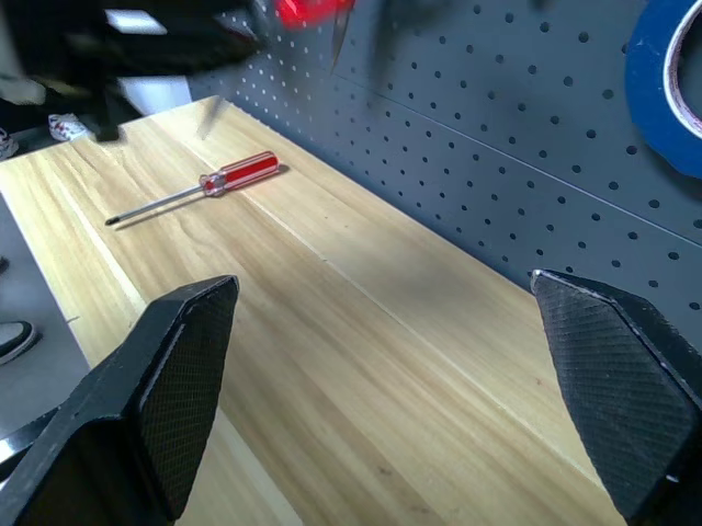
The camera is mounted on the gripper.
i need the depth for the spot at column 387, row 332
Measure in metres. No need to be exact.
0.32 metres
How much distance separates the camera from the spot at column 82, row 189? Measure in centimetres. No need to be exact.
46 centimetres
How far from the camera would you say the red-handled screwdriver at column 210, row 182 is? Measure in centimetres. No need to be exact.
44 centimetres
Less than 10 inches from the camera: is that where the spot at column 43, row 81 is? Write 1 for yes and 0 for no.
1
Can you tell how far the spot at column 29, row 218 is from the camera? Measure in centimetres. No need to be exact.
42 centimetres
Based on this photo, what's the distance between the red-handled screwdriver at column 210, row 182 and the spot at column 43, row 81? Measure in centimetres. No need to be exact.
26 centimetres
